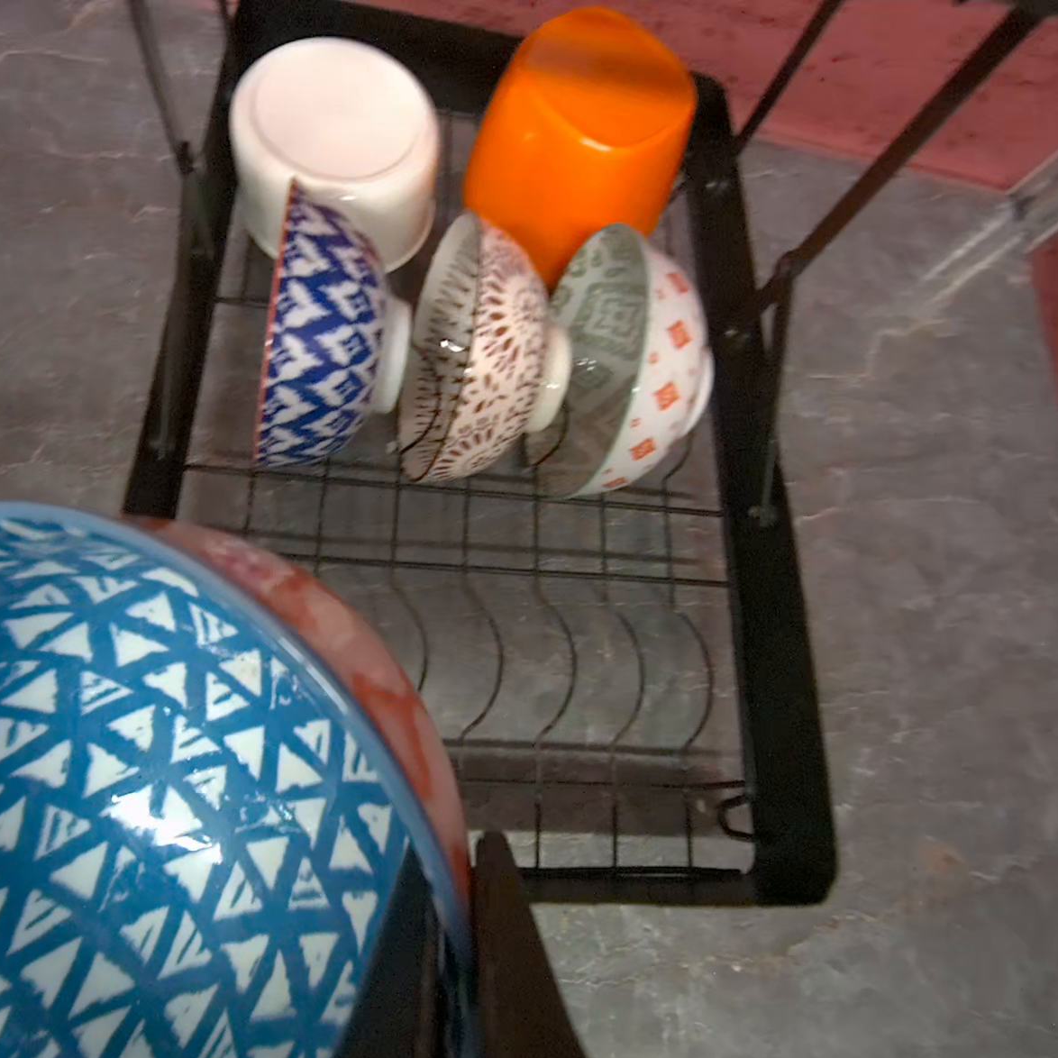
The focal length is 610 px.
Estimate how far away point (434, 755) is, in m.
0.08
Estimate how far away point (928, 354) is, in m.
0.41
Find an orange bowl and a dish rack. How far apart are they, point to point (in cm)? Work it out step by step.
Orange bowl: pixel (586, 125), depth ≈ 28.5 cm
Dish rack: pixel (592, 633), depth ≈ 31.8 cm
Gap across the image ≈ 22.8 cm
Depth gap = 31.8 - 28.5 = 3.3 cm
Total distance = sqrt(gap across the image^2 + depth gap^2) = sqrt(22.8^2 + 3.3^2) = 23.0 cm
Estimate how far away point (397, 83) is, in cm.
30.6
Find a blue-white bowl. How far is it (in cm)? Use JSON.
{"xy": [340, 321], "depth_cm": 22.7}
